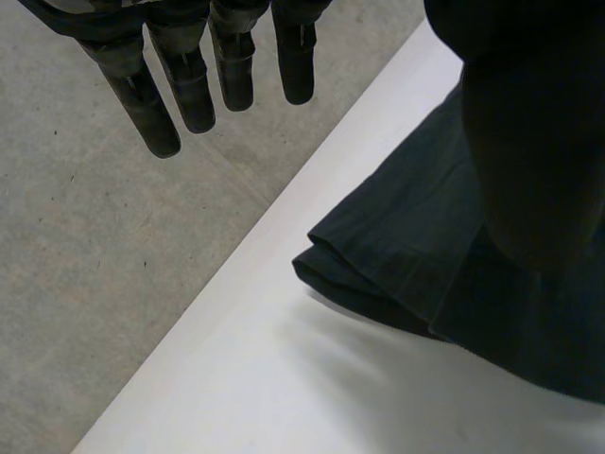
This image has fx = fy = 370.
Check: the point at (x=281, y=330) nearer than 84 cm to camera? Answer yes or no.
Yes
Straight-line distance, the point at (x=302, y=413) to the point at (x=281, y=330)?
~9.9 cm
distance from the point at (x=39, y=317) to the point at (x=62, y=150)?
~24.4 cm
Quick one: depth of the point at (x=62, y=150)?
~53.6 cm
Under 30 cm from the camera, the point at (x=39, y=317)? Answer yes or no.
No
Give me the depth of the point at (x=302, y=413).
~25.3 cm
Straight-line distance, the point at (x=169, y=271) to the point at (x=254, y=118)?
~30.3 cm
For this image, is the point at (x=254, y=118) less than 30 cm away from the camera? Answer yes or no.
No
